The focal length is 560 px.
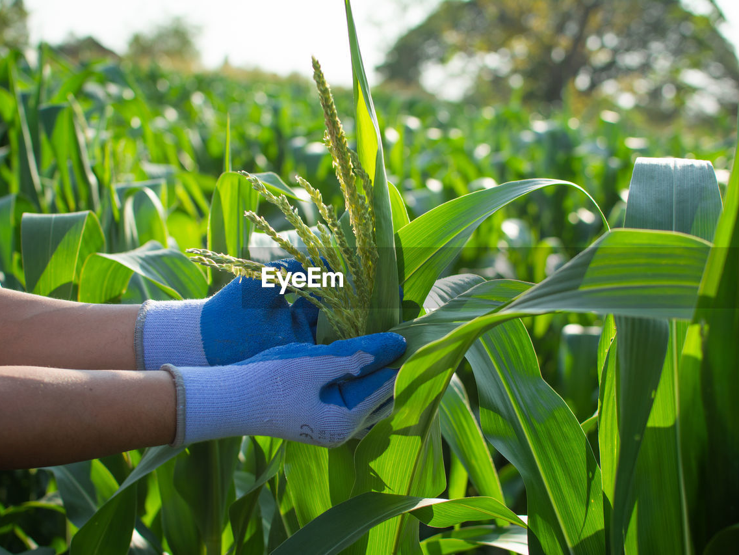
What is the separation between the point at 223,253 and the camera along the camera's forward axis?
108 cm

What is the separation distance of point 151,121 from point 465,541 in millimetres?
3963

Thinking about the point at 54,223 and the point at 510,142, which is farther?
the point at 510,142

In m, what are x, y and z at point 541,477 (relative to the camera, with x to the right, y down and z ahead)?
(0.25, 0.29, 0.80)

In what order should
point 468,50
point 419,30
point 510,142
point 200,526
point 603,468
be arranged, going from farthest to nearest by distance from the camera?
point 419,30 → point 468,50 → point 510,142 → point 200,526 → point 603,468

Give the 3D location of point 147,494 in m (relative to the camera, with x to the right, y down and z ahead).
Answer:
(-0.50, 0.49, 1.25)

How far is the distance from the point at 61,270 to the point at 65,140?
0.99 m

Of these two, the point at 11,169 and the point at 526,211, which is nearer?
the point at 11,169

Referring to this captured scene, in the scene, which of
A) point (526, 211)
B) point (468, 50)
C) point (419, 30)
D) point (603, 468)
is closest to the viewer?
point (603, 468)

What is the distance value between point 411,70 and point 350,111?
3240 cm

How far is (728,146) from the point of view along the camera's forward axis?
468 cm

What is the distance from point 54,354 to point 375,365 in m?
0.63

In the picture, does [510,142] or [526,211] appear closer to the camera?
[526,211]

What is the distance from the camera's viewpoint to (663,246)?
1.79 feet

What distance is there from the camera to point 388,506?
724 mm

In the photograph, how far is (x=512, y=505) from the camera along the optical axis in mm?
1507

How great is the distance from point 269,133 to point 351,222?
326cm

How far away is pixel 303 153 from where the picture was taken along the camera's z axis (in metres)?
3.15

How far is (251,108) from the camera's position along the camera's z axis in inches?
225

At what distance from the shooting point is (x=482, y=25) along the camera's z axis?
31472 mm

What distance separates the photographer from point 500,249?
244 cm

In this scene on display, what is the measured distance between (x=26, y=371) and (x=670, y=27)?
3399cm

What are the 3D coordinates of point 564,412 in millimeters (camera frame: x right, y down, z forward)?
(279, 192, 798)
